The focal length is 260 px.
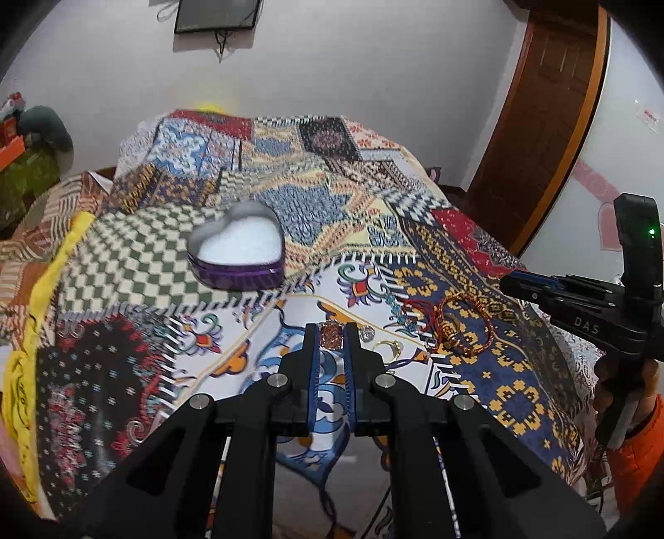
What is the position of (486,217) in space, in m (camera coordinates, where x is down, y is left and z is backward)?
(-0.406, -1.267, -1.802)

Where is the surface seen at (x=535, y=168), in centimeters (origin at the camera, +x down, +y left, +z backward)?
(-70.9, -146.0, -129.5)

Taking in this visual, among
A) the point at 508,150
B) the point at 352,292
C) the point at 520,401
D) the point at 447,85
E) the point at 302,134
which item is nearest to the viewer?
the point at 520,401

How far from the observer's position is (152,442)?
0.143 ft

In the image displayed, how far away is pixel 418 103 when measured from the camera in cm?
138.8

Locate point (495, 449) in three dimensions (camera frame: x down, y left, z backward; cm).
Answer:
(5.1, -4.5, -4.6)

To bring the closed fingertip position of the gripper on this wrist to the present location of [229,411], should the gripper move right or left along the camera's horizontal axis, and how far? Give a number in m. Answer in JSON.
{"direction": "left", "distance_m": 0.032}

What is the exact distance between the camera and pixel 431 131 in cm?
158.5

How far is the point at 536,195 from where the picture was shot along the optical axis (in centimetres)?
131.7

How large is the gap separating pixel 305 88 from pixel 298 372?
4.837 ft

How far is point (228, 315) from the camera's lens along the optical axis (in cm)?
20.8

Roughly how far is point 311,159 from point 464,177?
2092mm

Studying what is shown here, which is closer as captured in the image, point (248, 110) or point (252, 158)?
point (252, 158)

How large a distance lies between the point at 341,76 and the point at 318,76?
0.443ft

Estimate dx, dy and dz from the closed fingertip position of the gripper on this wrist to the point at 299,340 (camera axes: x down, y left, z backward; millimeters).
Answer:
(14, 21, -33)

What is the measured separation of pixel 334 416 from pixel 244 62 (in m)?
1.45

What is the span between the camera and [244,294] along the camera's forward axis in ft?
0.74

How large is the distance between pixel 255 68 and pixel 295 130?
720mm

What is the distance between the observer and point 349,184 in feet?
1.19

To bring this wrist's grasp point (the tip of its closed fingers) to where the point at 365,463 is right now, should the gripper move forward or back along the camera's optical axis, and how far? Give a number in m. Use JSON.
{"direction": "back", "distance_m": 0.031}

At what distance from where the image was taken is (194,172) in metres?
0.41

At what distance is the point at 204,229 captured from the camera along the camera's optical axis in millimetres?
237

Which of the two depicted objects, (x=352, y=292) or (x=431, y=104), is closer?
(x=352, y=292)

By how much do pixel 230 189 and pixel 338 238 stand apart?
254 mm

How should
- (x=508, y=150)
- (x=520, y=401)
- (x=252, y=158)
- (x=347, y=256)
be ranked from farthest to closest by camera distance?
(x=508, y=150) → (x=252, y=158) → (x=347, y=256) → (x=520, y=401)

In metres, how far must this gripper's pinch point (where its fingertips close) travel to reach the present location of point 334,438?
0.06

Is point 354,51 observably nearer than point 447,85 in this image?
Yes
